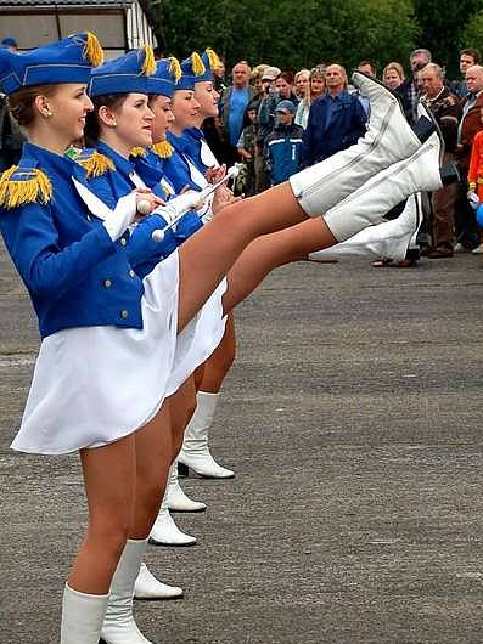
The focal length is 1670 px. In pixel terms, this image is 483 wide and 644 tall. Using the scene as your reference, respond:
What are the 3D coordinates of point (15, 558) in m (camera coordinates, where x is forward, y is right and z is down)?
(6.59, -0.89, 0.93)

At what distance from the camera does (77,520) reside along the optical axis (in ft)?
23.6

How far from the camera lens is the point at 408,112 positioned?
18040 millimetres

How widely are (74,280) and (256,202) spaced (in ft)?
2.79

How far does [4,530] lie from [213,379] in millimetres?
1491

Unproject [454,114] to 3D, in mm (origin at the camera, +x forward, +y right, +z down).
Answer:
(17983, 2283, -2223)

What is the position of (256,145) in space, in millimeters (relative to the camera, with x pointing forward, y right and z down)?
(22577, 197, -2377)

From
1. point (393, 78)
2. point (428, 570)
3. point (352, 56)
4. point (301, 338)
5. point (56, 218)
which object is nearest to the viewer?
point (56, 218)

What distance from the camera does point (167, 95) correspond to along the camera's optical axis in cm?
621

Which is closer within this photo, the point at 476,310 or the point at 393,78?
the point at 476,310

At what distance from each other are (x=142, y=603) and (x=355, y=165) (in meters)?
1.85

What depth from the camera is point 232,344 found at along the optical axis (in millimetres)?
8120

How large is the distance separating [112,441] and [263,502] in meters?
2.91

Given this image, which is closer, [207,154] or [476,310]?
[207,154]

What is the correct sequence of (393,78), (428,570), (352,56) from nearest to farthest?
1. (428,570)
2. (393,78)
3. (352,56)

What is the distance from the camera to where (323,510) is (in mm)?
7268

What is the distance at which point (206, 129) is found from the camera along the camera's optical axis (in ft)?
53.3

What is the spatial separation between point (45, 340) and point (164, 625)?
1362 mm

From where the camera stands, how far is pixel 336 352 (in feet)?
39.9

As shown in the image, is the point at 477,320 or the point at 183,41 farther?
the point at 183,41

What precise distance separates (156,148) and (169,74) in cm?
42

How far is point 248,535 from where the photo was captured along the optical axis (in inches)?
272

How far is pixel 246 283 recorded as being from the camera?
266 inches
